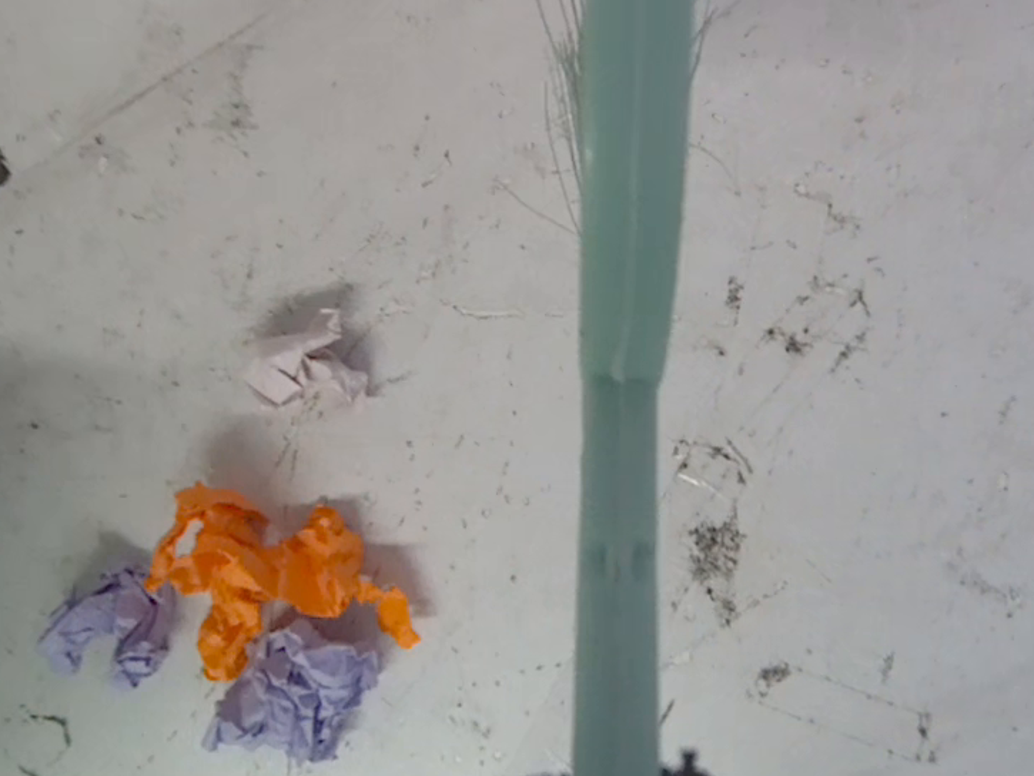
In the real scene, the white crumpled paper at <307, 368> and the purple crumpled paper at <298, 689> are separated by 3.3 inches, point to point.
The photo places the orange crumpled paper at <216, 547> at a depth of 10.4 inches.
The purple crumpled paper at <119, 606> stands 0.7 inches high.
